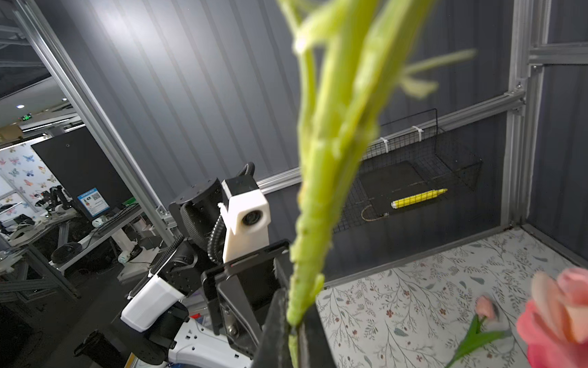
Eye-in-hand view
[request] Tell me how far into the scene the spot at pixel column 416, row 103 sits, measured from the camera.
[reply] 23 inches
[request] Can you tell how far the spot at pixel column 204, row 211 is from the camera?
[reply] 11 inches
[request] Order the spot at pixel column 281, row 335 and the spot at pixel column 255, row 31 by distance to the camera: which is closest?
[reply] the spot at pixel column 281, row 335
[request] What's the distance to the spot at pixel column 475, row 98 from the camera position?
[reply] 23 inches
[request] Judging from the image, how far is the spot at pixel column 416, row 103 from the spot at pixel column 142, row 158?
[reply] 29 inches
[request] Let me know the depth of the spot at pixel column 142, row 158.
[reply] 24 inches
[request] What is the true 3D distance from the spot at pixel column 281, row 335 to the spot at pixel column 204, row 211?
[reply] 9 inches
[request] Any idea how far the spot at pixel column 255, row 31 is from the spot at pixel column 475, row 98?
[reply] 23 inches
